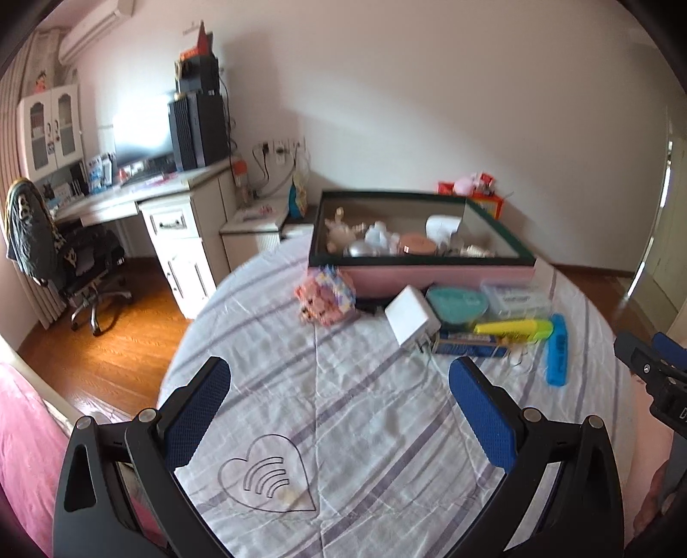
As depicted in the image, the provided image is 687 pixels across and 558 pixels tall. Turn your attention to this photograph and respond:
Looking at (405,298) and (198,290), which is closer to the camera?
(405,298)

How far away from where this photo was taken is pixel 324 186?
1386 mm

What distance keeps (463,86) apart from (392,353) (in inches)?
58.41

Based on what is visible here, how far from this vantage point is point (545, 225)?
138.5cm

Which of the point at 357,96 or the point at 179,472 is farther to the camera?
the point at 357,96

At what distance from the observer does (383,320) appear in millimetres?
269

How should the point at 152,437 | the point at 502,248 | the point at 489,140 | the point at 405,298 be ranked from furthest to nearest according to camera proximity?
1. the point at 489,140
2. the point at 502,248
3. the point at 405,298
4. the point at 152,437

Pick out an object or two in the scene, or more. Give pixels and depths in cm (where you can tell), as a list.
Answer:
- computer [188,128]: 88.8 cm
- chair [64,262]
- pink block toy [326,295]: 25.4 cm
- blue highlighter [557,350]: 19.7 cm
- bed [343,450]: 15.8 cm
- clear plastic box [518,295]

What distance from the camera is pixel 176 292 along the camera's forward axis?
3.873ft

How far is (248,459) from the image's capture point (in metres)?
0.149

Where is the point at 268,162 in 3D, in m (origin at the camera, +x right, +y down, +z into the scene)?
(-0.369, -0.649, 1.294)

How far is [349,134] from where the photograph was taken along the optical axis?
47.78 inches

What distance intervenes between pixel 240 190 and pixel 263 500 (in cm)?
139.0

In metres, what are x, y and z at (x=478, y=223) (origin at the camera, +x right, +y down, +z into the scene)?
(0.249, -0.103, 0.408)

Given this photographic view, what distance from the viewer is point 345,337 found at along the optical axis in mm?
250

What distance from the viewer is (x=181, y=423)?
0.065m

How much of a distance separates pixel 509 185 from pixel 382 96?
0.912m

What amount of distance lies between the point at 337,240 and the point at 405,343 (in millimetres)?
169
